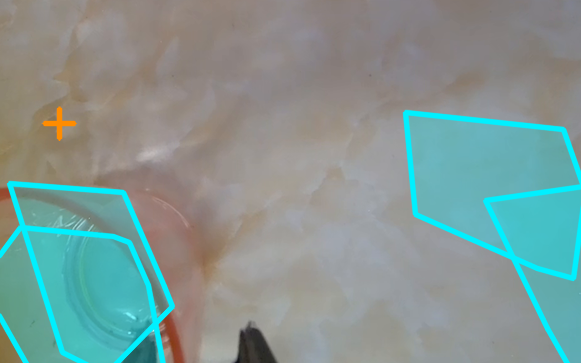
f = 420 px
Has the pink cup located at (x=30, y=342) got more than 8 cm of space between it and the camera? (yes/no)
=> yes
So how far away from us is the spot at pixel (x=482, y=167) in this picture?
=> 18.5 cm
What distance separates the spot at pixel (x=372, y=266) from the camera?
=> 18.6 cm
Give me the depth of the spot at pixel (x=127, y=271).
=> 18.2 cm
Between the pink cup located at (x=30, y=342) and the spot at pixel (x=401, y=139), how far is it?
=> 18.4 cm
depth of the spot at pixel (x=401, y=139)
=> 18.3 cm
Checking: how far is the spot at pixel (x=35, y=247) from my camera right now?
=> 18.0 cm
